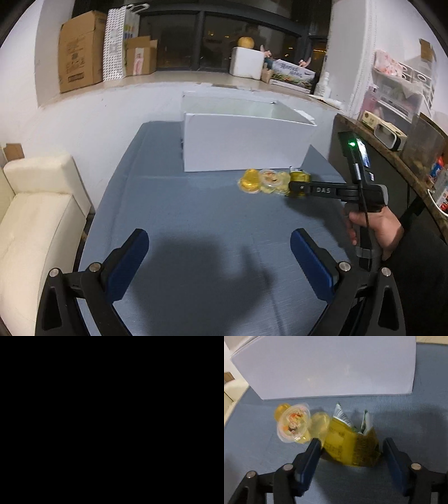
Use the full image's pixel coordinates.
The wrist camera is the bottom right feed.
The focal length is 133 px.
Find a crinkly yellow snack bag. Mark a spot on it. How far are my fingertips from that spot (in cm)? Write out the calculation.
Where the fingertips would meet: at (351, 443), depth: about 12.9 cm
Crinkly yellow snack bag: at (351, 445), depth: about 10.3 cm
Ahead = object depth - fingertip depth = 10.3 - 12.9 = -2.6 cm
Right of the fingertips: about 0.0 cm
Down from the fingertips: about -0.6 cm
Total distance = sqrt(ahead^2 + right^2 + down^2) = sqrt((-2.6)^2 + 0.0^2 + (-0.6)^2) = 2.7 cm
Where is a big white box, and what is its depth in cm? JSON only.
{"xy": [332, 348], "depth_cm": 12.7}
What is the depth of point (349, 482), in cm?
11.5
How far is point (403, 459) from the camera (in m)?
0.084
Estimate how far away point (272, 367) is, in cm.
15.8
